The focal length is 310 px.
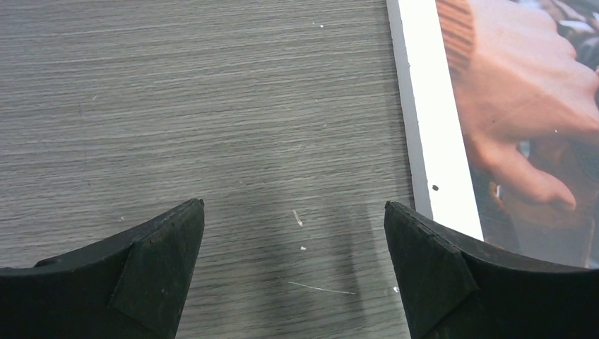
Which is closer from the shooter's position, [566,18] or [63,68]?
[63,68]

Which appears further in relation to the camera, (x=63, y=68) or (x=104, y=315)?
(x=63, y=68)

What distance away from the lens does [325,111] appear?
20.2 centimetres

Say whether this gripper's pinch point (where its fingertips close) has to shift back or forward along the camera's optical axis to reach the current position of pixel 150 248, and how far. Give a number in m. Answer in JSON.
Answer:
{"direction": "back", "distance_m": 0.054}

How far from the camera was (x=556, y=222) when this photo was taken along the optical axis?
177 mm

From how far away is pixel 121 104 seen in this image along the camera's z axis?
0.198m

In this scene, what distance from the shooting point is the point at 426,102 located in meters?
0.194

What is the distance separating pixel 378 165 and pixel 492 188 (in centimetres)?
6.8

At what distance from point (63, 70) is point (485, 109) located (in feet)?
0.929

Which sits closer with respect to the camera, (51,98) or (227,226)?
(227,226)

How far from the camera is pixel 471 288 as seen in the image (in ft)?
0.249

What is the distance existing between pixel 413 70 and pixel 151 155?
17.7 centimetres

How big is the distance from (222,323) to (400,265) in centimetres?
9.6

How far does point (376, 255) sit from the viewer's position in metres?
0.172

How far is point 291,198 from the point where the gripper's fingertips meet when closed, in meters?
0.032

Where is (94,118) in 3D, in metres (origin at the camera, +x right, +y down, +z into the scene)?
(-0.131, -0.034, 0.194)

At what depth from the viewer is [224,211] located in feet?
0.581

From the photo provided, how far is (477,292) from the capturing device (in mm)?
74

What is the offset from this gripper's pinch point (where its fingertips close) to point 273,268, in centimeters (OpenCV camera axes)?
(-1.1, 3.6, 1.8)

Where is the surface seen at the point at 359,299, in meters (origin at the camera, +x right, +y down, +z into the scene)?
(0.033, 0.069, 0.164)

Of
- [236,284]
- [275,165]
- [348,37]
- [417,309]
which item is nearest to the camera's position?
[417,309]

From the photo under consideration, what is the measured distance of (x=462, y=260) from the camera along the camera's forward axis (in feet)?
0.264

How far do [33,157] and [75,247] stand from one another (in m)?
0.065

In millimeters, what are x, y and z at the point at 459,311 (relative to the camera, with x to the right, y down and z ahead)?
(44, 38, 82)

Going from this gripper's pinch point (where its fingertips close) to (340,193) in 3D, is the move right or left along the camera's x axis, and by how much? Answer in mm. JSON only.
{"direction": "right", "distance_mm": 27}

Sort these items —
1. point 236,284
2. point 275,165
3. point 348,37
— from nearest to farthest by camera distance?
point 236,284, point 275,165, point 348,37

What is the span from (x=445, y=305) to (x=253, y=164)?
12.9 cm
